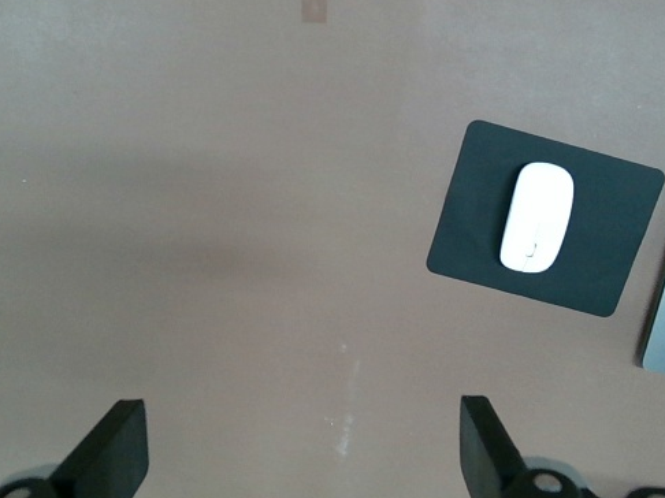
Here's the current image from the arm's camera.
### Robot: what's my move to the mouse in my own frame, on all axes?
203 mm right, then 21 mm up, then 358 mm forward

